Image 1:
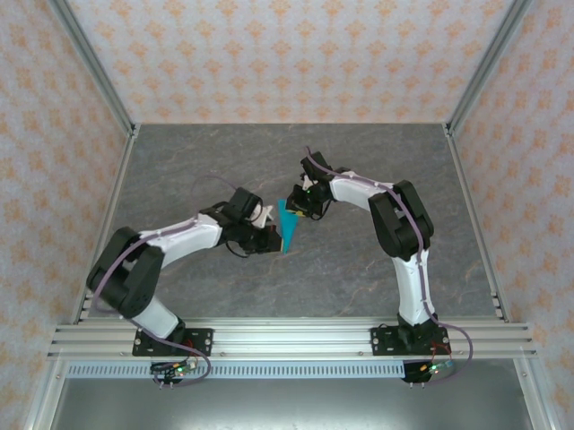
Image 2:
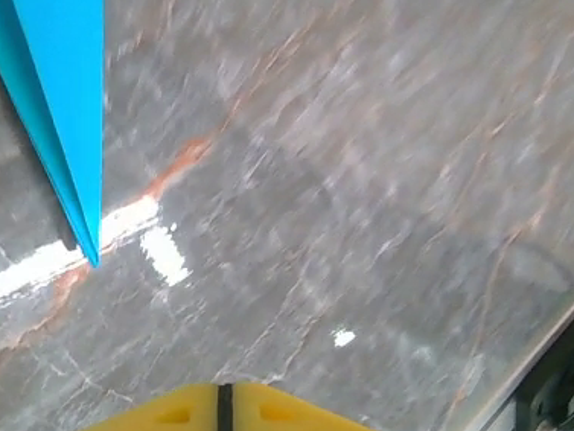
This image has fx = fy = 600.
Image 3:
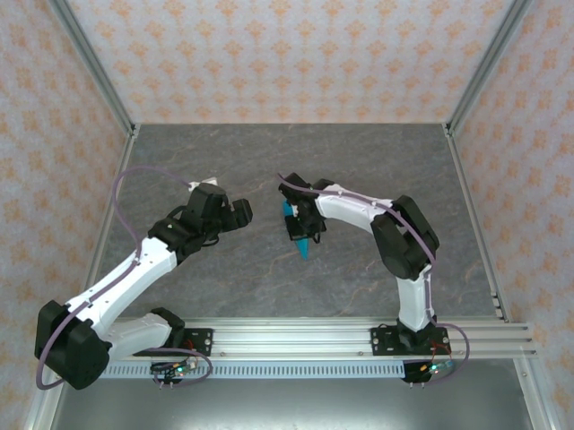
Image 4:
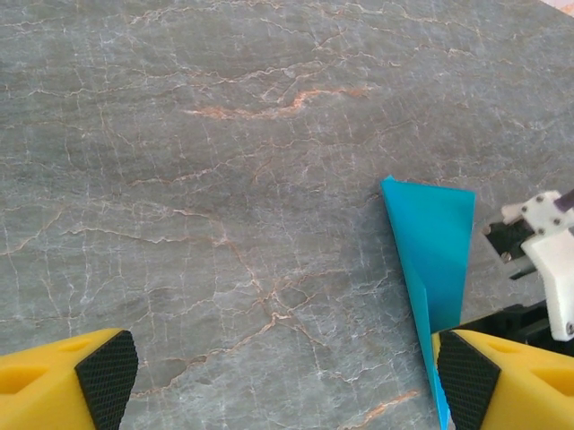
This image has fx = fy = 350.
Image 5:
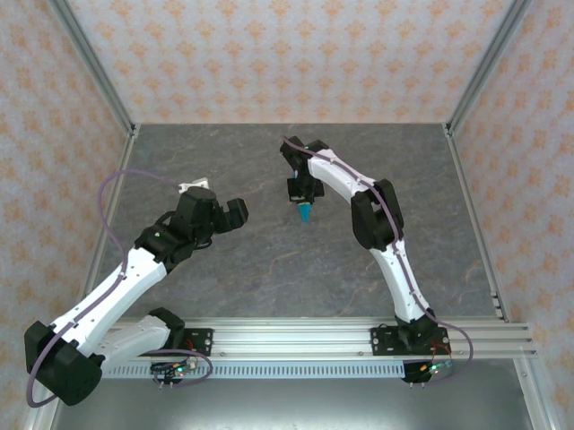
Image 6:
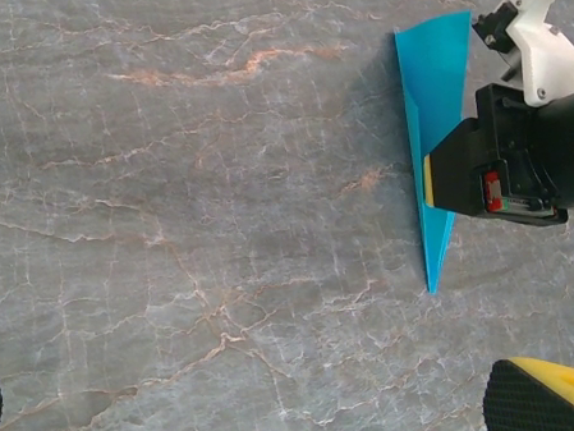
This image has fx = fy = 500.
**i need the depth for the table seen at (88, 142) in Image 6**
Estimated at 0.273 metres.

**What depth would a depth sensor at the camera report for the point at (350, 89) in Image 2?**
It's about 0.191 metres away.

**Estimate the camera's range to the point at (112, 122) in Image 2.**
Its depth is about 0.132 metres.

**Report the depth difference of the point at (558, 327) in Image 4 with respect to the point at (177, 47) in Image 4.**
Estimated -0.098 metres.

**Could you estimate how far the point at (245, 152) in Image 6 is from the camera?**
0.318 metres from the camera.

